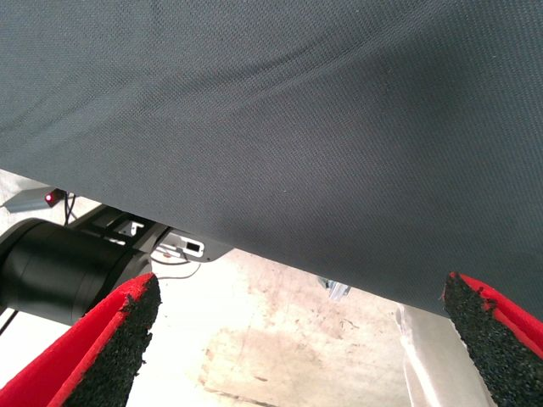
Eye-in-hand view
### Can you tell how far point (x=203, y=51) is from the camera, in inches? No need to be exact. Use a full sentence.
Point (x=203, y=51) appears at a camera distance of 4 in.

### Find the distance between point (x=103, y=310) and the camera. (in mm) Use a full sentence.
Point (x=103, y=310) is at a depth of 77 mm.

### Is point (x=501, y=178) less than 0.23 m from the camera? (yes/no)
Yes.

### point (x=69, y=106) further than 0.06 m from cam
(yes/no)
Yes.

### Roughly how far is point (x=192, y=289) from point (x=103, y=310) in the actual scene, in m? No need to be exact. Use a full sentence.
The segment joining point (x=192, y=289) and point (x=103, y=310) has a length of 1.62 m.

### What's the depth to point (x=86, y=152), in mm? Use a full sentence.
The camera is separated from point (x=86, y=152) by 134 mm.

